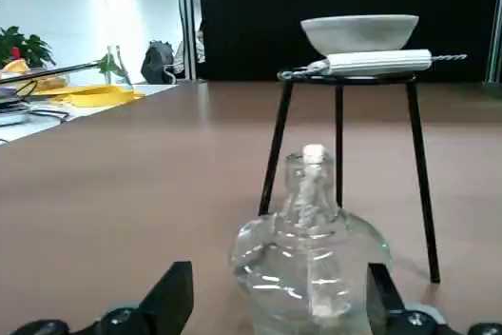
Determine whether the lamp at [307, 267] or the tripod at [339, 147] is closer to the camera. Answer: the lamp
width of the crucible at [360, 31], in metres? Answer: 0.018 metres
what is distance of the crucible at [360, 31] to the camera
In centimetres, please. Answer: 19.0 centimetres
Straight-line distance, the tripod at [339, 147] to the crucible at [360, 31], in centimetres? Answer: 12.1 centimetres
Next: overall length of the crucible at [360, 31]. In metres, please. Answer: 0.058 metres
